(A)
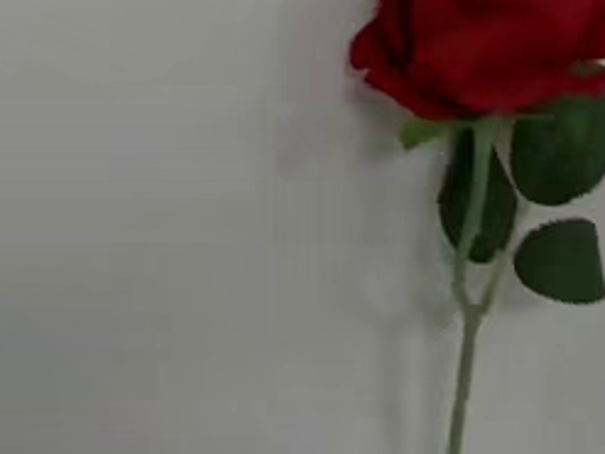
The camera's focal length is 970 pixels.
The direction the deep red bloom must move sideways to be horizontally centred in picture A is left.
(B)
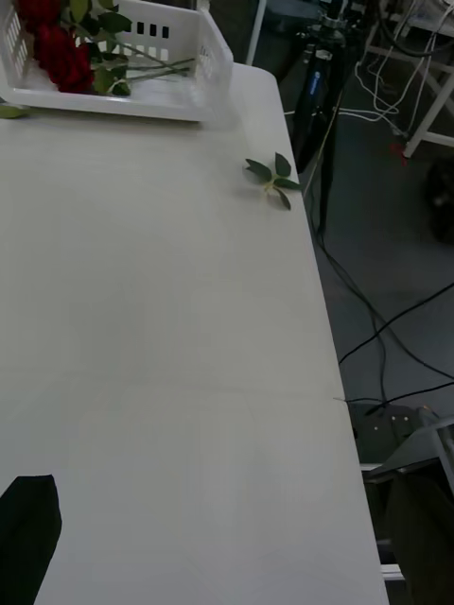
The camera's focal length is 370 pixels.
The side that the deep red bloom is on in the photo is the left.
